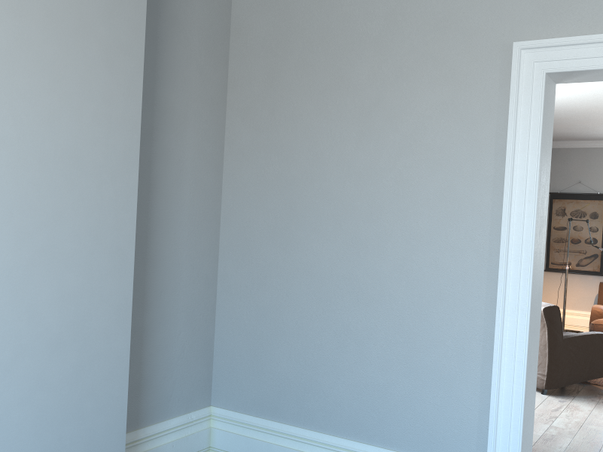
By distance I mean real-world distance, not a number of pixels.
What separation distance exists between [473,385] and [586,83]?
13.0ft

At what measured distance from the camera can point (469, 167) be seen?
2.96 meters

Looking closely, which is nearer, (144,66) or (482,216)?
(482,216)

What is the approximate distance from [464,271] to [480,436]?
28.4 inches

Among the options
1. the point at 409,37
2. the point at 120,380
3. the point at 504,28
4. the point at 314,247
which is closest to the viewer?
the point at 120,380

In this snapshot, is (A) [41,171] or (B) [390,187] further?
(B) [390,187]

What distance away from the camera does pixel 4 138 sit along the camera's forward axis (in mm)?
2198

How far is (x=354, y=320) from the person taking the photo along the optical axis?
3.22 meters

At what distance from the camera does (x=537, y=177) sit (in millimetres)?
2791

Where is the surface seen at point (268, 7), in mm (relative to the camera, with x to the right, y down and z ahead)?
(-174, -1150, 3526)

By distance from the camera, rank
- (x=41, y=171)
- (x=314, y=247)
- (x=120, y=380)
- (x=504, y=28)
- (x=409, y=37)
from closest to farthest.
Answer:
(x=41, y=171)
(x=120, y=380)
(x=504, y=28)
(x=409, y=37)
(x=314, y=247)

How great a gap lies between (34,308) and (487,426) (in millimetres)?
1921

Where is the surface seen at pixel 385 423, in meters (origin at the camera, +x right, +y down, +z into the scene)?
(0.39, 0.93, 3.13)

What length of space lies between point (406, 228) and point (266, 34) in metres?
1.30

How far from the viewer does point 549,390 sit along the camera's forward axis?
601 centimetres

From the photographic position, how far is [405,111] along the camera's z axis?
312 centimetres

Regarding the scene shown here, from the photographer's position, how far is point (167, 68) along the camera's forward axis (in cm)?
325

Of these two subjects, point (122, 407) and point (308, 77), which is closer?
point (122, 407)

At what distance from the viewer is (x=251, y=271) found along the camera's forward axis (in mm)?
3545

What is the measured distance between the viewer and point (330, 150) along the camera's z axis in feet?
10.9

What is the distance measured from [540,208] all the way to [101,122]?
1829 millimetres

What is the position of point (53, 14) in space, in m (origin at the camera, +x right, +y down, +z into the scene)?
(-0.87, -0.74, 2.34)

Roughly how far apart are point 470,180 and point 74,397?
6.12 ft
